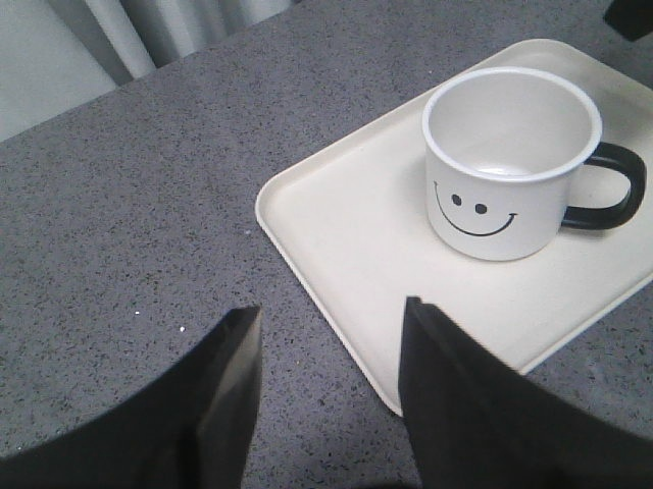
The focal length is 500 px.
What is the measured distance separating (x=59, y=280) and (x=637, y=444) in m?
0.393

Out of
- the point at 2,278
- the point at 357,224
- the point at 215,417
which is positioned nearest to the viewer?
the point at 215,417

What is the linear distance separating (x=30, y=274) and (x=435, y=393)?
1.242ft

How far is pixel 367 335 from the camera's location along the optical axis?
30.8 centimetres

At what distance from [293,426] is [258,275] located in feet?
0.349

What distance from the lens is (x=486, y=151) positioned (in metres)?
0.347

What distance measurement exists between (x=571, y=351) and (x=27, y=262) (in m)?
0.389

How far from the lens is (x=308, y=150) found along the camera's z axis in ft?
1.381

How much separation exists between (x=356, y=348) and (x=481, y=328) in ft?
0.246

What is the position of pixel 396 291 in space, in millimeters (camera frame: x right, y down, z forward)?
(45, 45, 323)

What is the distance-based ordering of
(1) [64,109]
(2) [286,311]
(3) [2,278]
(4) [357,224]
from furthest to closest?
(1) [64,109], (3) [2,278], (4) [357,224], (2) [286,311]

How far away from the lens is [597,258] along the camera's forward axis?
0.313m

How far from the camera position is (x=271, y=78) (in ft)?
1.605

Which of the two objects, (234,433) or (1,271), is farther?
(1,271)

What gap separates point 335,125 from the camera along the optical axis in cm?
43.4

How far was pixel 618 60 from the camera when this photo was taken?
1.401 feet

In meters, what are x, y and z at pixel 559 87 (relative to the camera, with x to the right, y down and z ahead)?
(0.133, -0.078, 0.290)

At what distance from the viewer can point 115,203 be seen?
0.417 m

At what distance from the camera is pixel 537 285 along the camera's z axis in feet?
1.013

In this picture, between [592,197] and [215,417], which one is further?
[592,197]

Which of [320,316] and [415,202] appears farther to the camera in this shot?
[415,202]

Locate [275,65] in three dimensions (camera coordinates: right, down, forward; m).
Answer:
(-0.051, -0.156, 0.501)
